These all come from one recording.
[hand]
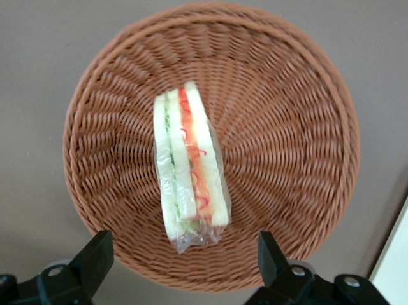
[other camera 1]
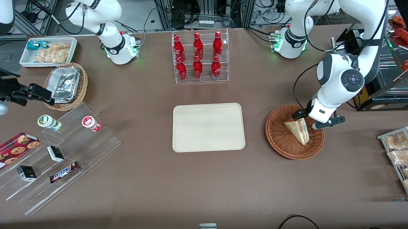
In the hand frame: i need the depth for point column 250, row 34 22.8 cm
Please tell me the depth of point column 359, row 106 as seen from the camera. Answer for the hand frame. 29.0 cm
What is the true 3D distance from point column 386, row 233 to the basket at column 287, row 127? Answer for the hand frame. 20.0 cm
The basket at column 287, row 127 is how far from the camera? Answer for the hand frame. 28.0 cm
